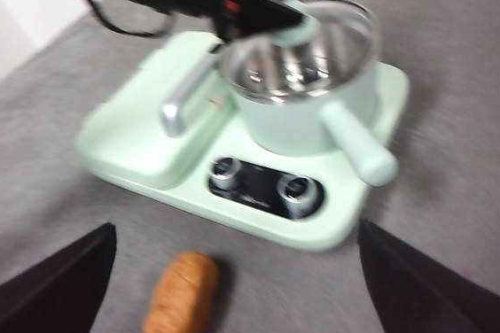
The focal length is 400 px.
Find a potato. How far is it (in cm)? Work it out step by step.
Position in the image: (183, 300)
Endpoints: (153, 293), (212, 312)
Size in pixels = √((212 − 153)² + (312 − 293)²) = 62 px
True size ≈ 5.8 cm
Depth = focal length × true size ÷ size in pixels = 400 × 5.8 ÷ 62 = 37.4 cm
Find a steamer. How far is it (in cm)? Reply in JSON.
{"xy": [300, 117], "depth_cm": 38.0}
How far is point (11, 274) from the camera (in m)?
0.503
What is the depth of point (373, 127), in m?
0.426
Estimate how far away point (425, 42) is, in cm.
57.5
